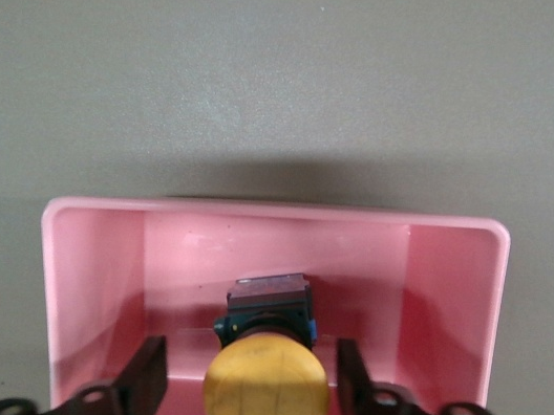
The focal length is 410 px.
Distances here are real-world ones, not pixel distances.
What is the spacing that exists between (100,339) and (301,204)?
0.10 m

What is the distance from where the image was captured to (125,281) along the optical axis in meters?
0.18

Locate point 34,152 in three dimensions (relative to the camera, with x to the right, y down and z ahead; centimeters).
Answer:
(-11.6, -2.6, 19.4)

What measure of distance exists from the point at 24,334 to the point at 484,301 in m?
0.21

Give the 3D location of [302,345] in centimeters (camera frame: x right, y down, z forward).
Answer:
(0.8, 4.3, 12.7)

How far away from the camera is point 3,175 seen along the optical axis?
0.20 meters

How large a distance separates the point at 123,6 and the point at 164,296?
13.8 centimetres

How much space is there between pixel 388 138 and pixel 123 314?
0.14 meters

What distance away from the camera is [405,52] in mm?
188

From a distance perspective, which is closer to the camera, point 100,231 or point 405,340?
point 100,231

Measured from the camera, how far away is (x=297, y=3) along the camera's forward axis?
185mm

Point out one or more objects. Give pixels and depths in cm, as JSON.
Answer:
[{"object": "yellow button", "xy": [265, 397], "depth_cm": 12.1}]

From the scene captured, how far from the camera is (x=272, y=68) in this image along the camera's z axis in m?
0.19

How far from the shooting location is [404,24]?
0.611 ft

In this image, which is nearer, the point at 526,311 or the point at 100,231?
the point at 100,231

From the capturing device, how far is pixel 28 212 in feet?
0.65

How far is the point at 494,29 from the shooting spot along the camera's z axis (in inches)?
7.34

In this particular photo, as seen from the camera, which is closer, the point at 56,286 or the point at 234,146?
the point at 56,286
